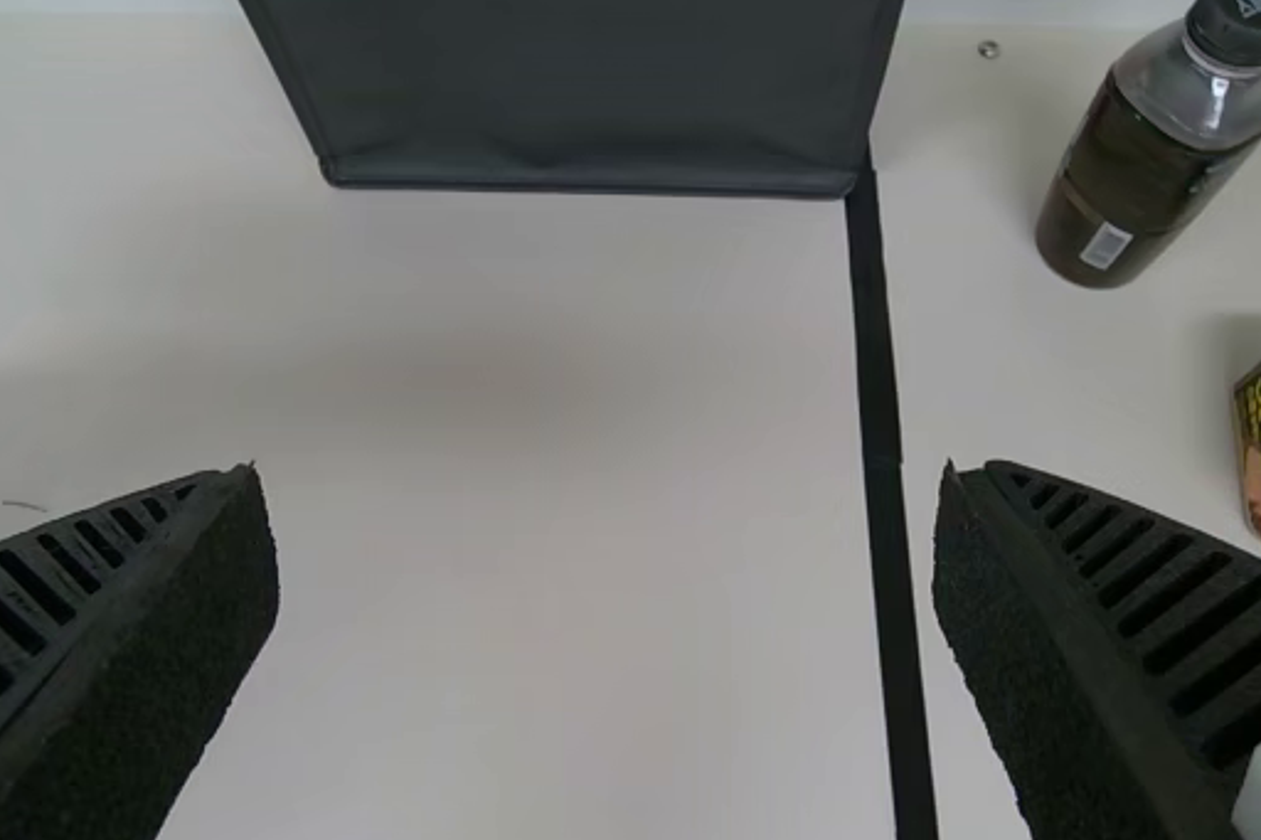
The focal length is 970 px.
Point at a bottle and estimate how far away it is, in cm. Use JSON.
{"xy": [1195, 97], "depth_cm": 41.0}
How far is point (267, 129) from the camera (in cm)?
55.7
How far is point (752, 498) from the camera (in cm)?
46.4
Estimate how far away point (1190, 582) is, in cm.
8.6
